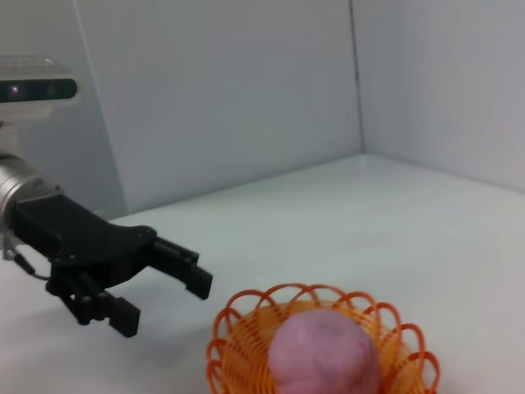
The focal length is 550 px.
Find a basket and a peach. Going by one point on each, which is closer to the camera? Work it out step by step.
Basket: pixel (242, 365), depth ≈ 35.7 cm
Peach: pixel (323, 367), depth ≈ 29.8 cm
Compare the depths: 29.8 < 35.7
Answer: peach
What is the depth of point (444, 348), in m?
0.375
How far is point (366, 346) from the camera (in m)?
0.307
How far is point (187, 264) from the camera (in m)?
0.403
